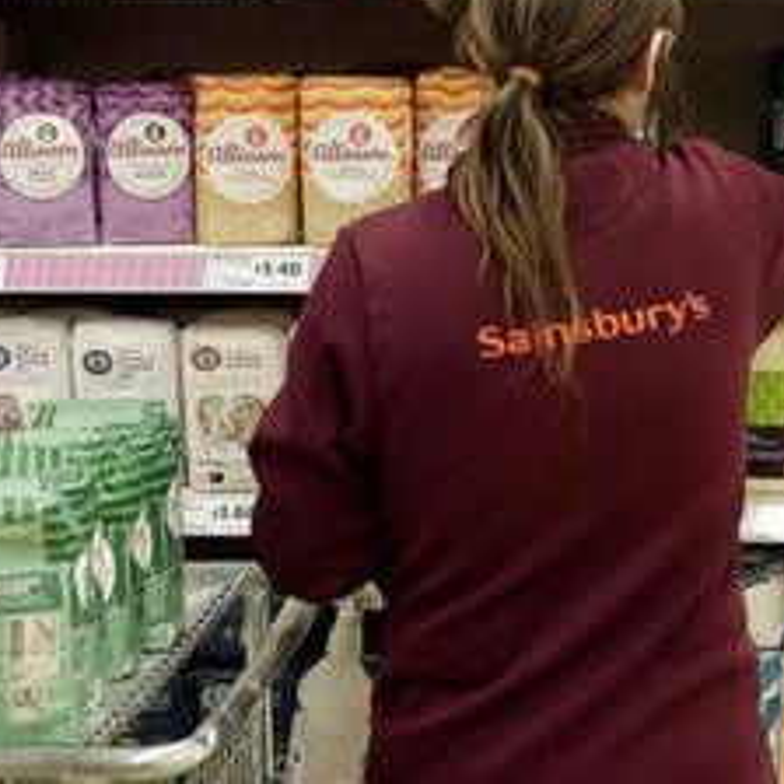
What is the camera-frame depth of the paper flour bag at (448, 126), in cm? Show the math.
Opposite edges: (438, 67), (437, 188)
Real size across the line of sight ≈ 16.0 cm
Size in pixels = sqrt((438 - 437)^2 + (188 - 67)^2) = 121 px
Focal length ≈ 1800 px
Distance = focal length * real size / size in pixels = 1800 * 16.0 / 121 = 238.0 cm
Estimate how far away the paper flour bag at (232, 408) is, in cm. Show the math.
Opposite edges: (233, 311), (233, 493)
Real size across the line of sight ≈ 24.7 cm
Size in pixels = 493 - 311 = 182 px
Distance = focal length * real size / size in pixels = 1800 * 24.7 / 182 = 244.3 cm
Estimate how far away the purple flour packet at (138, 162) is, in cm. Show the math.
Opposite edges: (143, 81), (147, 244)
Real size across the line of sight ≈ 21.9 cm
Size in pixels = sqrt((147 - 143)^2 + (244 - 81)^2) = 163 px
Distance = focal length * real size / size in pixels = 1800 * 21.9 / 163 = 241.8 cm
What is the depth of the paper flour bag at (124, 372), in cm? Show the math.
Opposite edges: (71, 366), (179, 366)
Real size across the line of sight ≈ 14.8 cm
Size in pixels = 179 - 71 = 108 px
Distance = focal length * real size / size in pixels = 1800 * 14.8 / 108 = 246.7 cm
